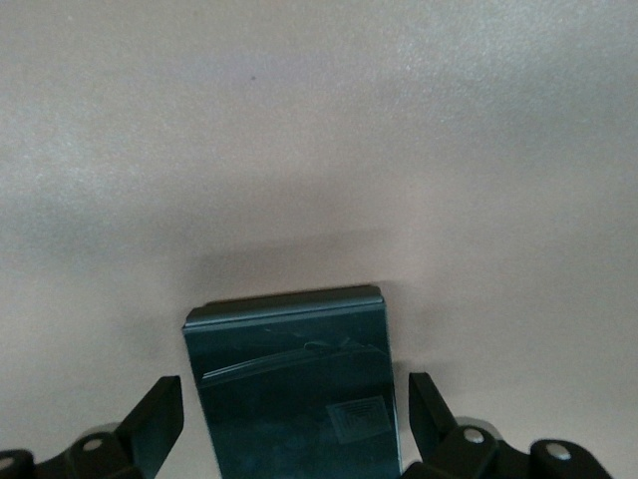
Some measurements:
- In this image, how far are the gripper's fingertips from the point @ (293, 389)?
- roughly 0.03 metres
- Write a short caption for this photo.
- Gripper reaching toward an object
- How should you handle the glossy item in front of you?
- Grip its sides gently to avoid scratches
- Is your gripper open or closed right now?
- Your gripper is open, with its two fingers spread apart.
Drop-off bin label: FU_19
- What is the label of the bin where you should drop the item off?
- FU_19
